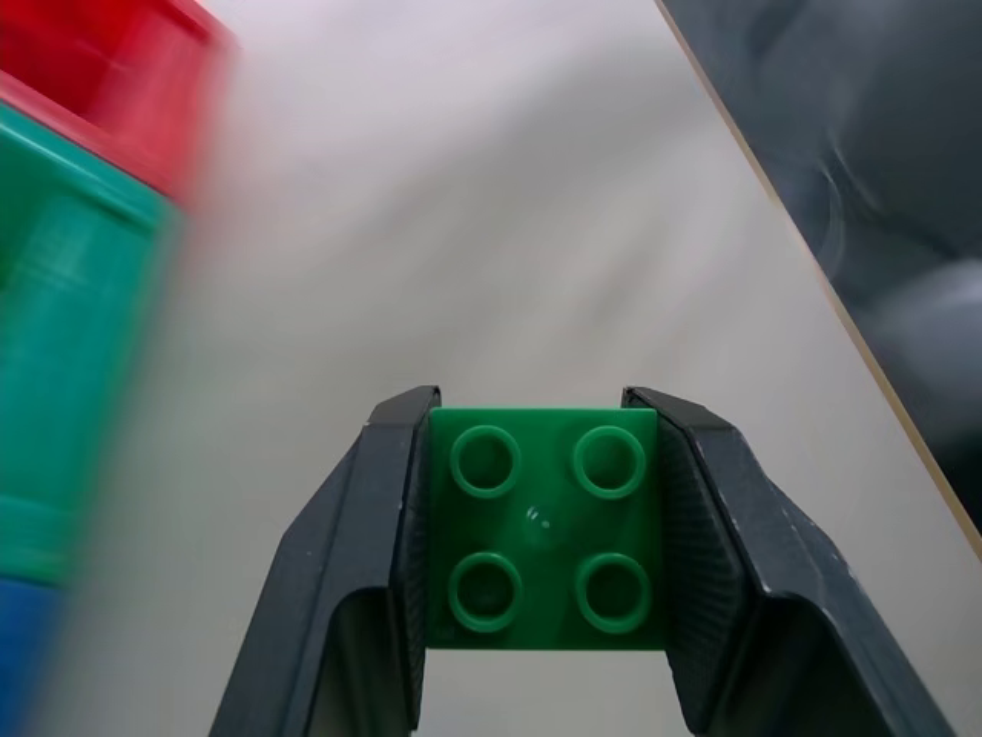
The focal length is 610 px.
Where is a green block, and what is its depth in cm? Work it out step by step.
Location: (543, 495)
Endpoints: (547, 410), (547, 648)
Size in the image = 648 - 410 = 238 px
Actual size ~ 3.0 cm
Distance = focal length * actual size / size in the image = 610 * 3.0 / 238 = 7.7 cm
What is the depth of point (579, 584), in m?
0.07
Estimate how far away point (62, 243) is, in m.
0.18
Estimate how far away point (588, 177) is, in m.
0.25
